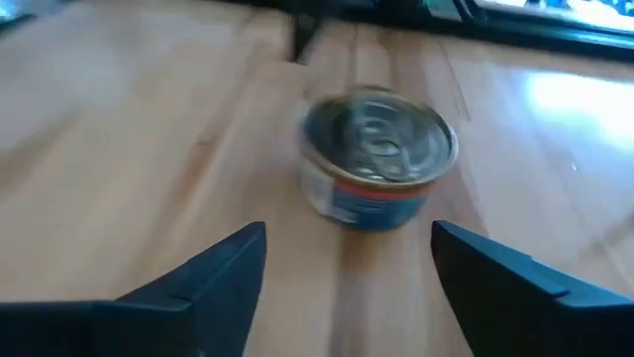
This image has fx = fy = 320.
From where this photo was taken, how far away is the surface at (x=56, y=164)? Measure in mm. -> 193 millimetres
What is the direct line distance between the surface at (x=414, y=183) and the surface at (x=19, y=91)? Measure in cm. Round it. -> 29 centimetres
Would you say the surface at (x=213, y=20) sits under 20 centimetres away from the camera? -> no
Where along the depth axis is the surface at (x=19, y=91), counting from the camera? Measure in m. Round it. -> 0.24 metres
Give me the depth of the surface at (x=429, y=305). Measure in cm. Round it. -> 16 centimetres
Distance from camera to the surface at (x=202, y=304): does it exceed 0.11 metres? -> no
